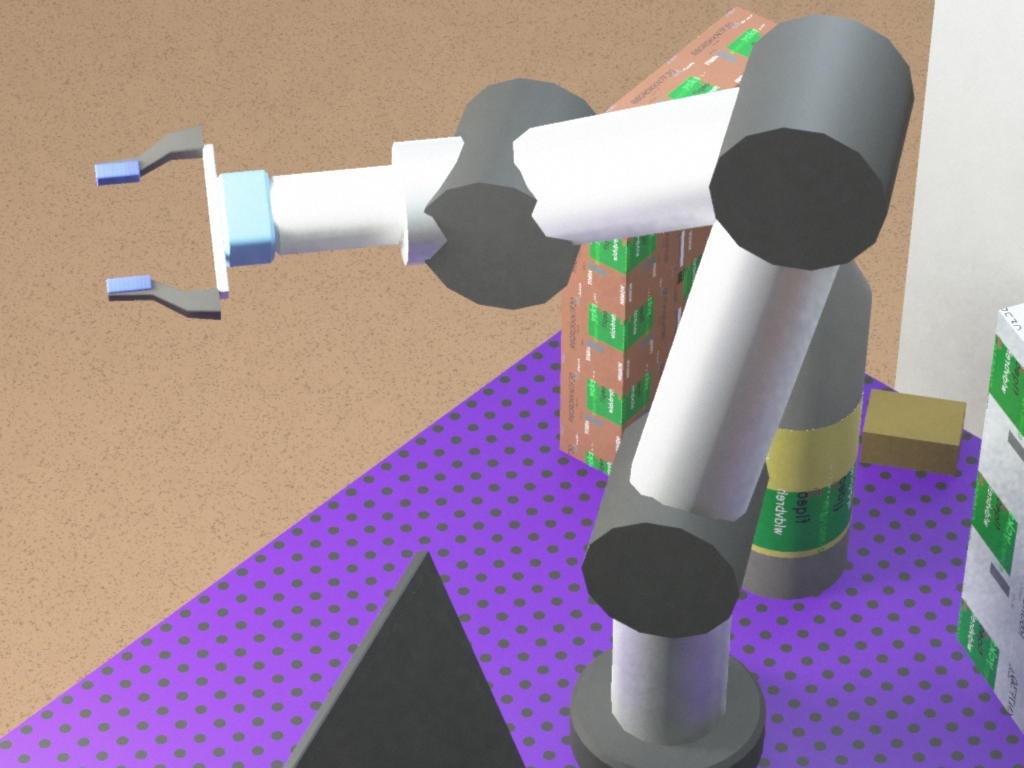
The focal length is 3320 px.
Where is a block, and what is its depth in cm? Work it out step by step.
Position in the image: (913, 432)
Opposite edges: (907, 468), (918, 395)
Size in the image = √((918 − 907)² + (468 − 395)²) = 74 px
Actual size ≈ 5.3 cm
Depth = focal length × actual size / size in the image = 3320 × 5.3 / 74 = 237.8 cm
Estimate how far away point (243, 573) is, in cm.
224.3
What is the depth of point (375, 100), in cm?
386.9
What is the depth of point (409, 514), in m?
2.285
